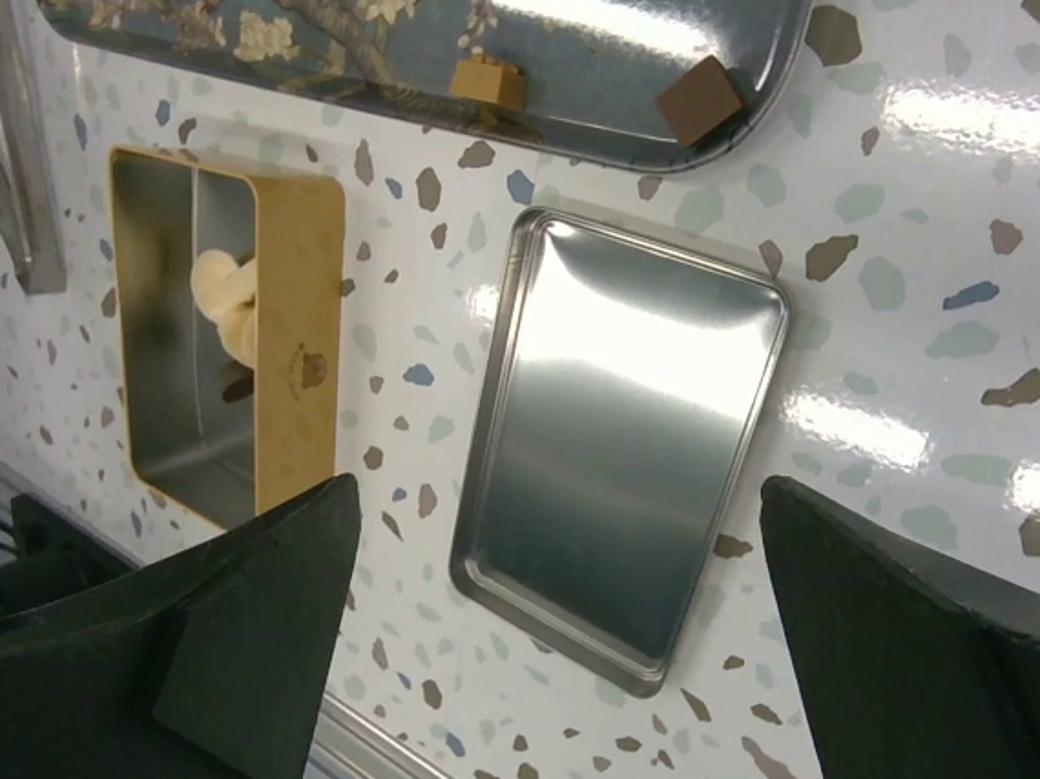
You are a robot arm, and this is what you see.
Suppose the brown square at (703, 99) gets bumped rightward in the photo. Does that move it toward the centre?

No

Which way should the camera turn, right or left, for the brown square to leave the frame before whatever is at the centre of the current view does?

Left

